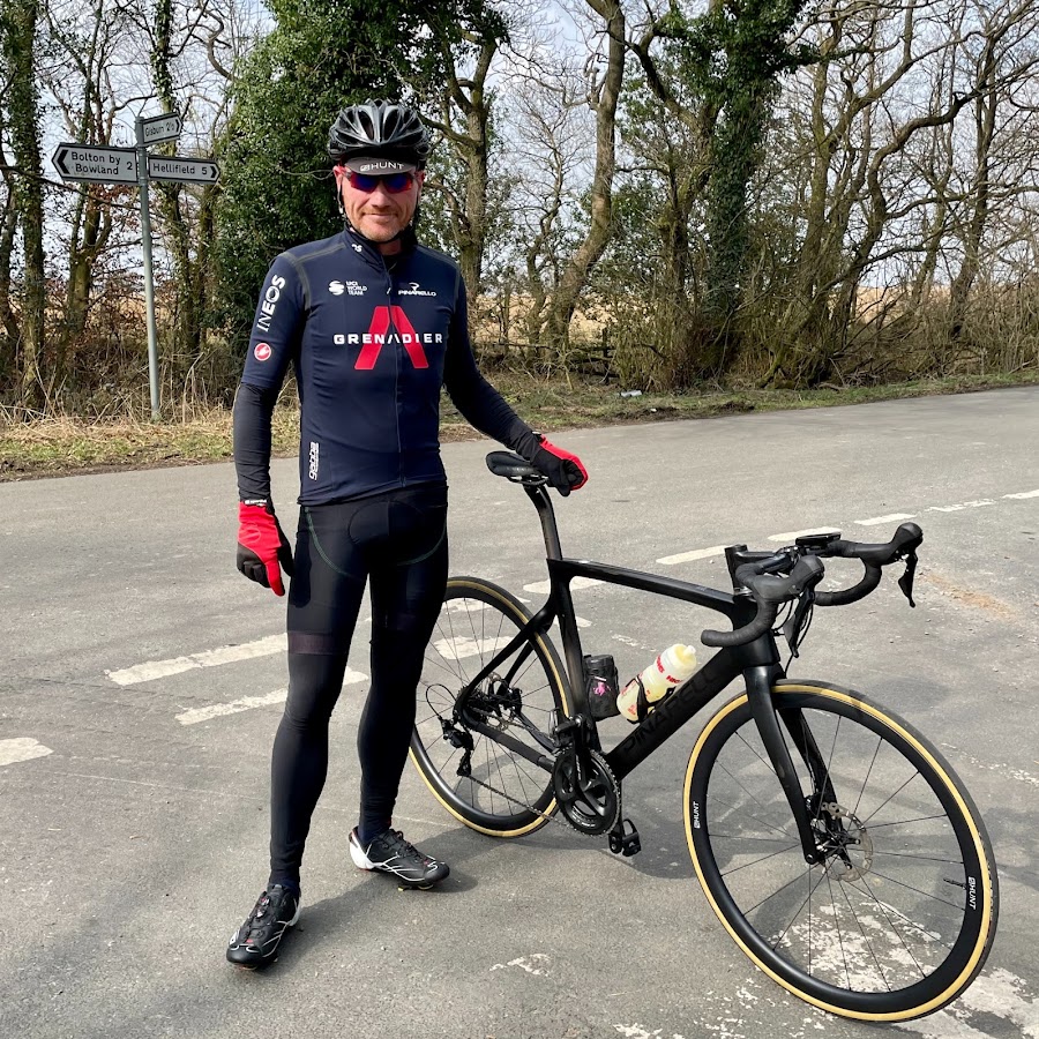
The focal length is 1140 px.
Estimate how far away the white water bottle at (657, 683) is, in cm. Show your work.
Edges: (620, 714), (694, 649)
Physical size ≈ 26.6 cm
Apparent size = sqrt((694 - 620)^2 + (714 - 649)^2) = 98 px
Distance from the camera = focal length * physical size / apparent size = 1140 * 26.6 / 98 = 309.4 cm
